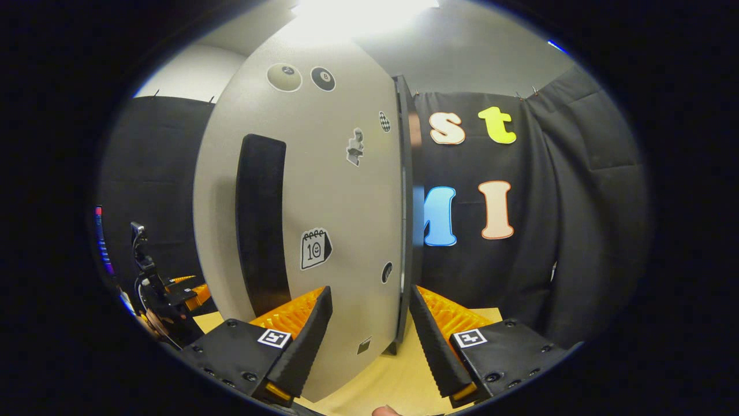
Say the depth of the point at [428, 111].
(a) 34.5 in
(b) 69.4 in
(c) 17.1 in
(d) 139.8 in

a

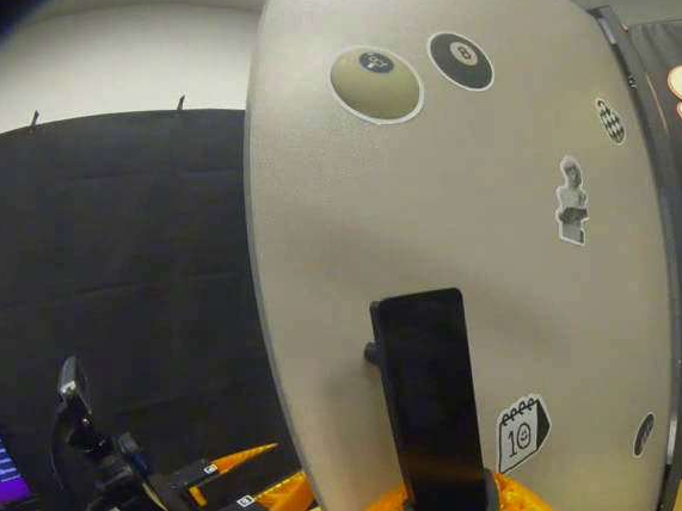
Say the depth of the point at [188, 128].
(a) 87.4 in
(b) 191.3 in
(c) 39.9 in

c

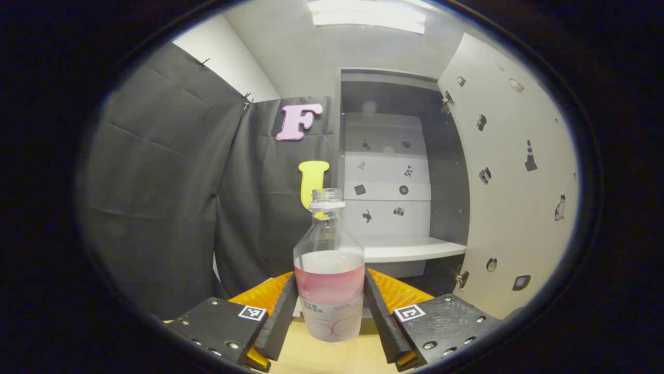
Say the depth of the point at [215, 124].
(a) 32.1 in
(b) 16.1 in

a

